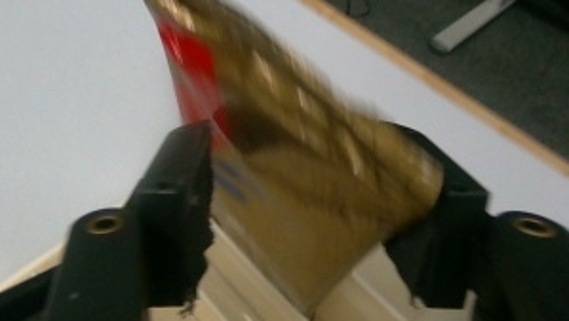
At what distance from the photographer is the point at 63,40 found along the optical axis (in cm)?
32.1

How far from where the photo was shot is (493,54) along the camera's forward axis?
1387 mm

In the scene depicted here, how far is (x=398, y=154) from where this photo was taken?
0.077 meters

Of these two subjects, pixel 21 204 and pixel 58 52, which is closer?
pixel 21 204

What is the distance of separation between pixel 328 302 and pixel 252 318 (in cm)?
4.3

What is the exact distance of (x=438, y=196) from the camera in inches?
3.06

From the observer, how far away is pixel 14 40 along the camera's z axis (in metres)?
0.314

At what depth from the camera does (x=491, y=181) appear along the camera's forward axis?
0.299m

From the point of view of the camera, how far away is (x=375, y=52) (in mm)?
361

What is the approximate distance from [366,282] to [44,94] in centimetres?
25.7

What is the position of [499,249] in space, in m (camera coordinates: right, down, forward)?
(0.033, 0.014, 0.068)

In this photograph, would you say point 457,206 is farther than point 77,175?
No

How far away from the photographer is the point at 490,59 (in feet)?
4.492

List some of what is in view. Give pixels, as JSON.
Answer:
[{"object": "gold packet", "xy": [295, 166]}]

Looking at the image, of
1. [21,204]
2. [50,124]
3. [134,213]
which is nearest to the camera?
[134,213]

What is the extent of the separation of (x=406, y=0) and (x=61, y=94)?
144.2 centimetres

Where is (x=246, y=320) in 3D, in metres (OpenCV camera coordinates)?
(-0.021, 0.084, 0.223)

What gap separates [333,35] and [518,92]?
3.780 feet
